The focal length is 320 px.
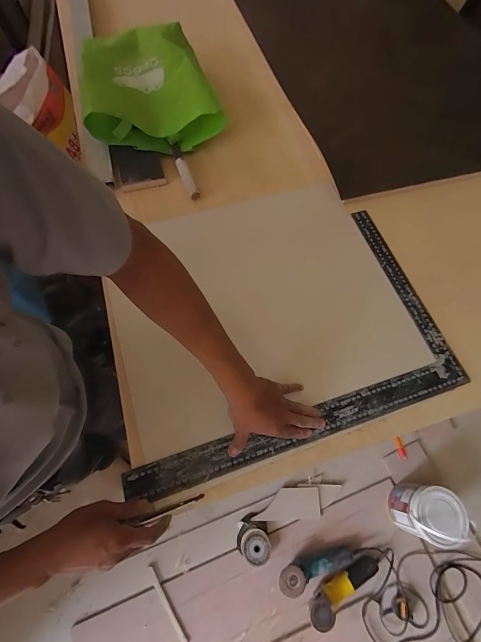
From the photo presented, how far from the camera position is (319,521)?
3.853 ft

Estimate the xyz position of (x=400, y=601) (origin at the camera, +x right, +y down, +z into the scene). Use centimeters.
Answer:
(54.0, 94.4, 107.4)

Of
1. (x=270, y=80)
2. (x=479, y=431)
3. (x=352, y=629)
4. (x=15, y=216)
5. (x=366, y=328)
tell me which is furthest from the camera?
(x=479, y=431)

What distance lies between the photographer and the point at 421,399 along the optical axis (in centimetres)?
54.8

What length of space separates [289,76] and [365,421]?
1.461 metres

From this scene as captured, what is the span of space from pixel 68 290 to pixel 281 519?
1197 mm

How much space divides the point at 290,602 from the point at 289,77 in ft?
6.463

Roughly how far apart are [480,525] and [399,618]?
1.456 ft

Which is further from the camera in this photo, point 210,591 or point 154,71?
point 210,591

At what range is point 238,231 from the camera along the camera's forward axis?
0.654 metres

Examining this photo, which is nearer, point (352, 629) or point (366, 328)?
point (366, 328)

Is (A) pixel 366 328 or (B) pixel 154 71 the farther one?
(B) pixel 154 71

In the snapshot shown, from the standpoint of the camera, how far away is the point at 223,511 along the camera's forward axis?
1.152 meters

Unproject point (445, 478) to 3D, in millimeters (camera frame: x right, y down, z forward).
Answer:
(803, 617, 1250)

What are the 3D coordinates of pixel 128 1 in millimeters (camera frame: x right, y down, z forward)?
(-407, -1166, 1163)

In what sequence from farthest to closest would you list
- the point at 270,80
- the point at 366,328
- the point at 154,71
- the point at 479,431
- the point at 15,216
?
the point at 479,431 > the point at 270,80 > the point at 154,71 > the point at 366,328 > the point at 15,216

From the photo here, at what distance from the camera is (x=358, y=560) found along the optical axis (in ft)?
3.628

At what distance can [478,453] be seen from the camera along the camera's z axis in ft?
4.228

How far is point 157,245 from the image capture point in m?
0.370

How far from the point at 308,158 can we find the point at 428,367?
503 millimetres

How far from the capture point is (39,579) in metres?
0.353

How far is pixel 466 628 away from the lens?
106.1 cm

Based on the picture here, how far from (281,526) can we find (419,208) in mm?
1114
